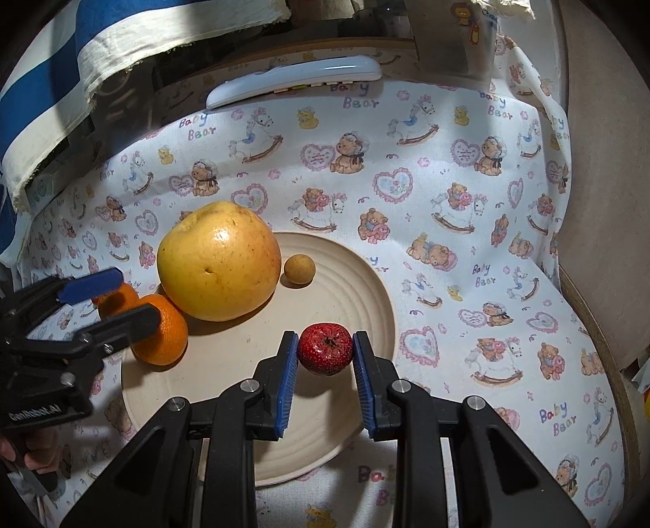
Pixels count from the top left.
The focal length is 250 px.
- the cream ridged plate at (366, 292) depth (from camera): 0.168 m
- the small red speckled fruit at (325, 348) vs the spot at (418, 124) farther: the spot at (418, 124)
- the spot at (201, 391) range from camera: 0.136 m
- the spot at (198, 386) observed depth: 0.139 m
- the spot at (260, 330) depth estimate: 0.167 m
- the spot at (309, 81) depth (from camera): 0.139 m
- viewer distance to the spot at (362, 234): 0.233 m
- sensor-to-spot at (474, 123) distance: 0.159 m
